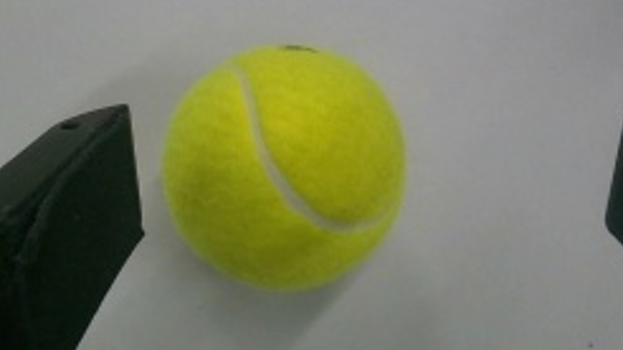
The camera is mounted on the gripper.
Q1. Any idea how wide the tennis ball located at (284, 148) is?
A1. Roughly 6.1 cm.

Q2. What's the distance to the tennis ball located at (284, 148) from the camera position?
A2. Roughly 12.5 cm.

